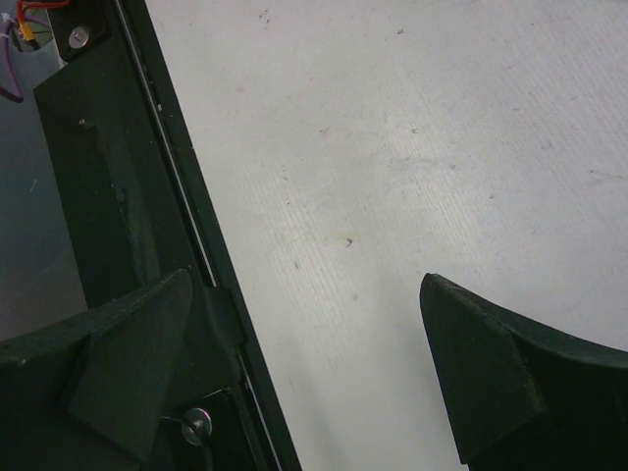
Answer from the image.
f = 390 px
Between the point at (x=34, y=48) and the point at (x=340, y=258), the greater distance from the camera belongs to the point at (x=34, y=48).
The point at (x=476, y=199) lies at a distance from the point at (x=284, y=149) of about 17.0 cm.
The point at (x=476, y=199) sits 29.7 cm from the camera.
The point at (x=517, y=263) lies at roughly 28.2 cm from the camera.
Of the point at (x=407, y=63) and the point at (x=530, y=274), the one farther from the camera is the point at (x=407, y=63).
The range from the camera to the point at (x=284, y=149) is 35.3 cm.
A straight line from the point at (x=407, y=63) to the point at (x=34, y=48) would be 45.9 cm long.
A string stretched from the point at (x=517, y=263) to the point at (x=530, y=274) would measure 1.1 cm.
